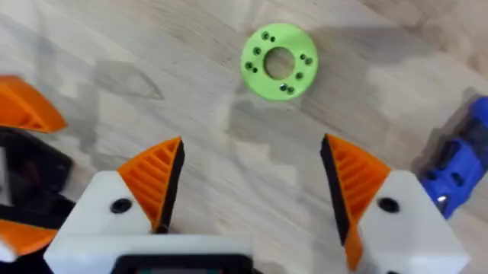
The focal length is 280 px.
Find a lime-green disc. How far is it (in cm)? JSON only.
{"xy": [280, 35], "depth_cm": 31.5}
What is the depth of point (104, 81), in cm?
38.7
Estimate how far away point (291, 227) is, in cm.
40.2
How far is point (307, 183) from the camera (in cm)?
37.9
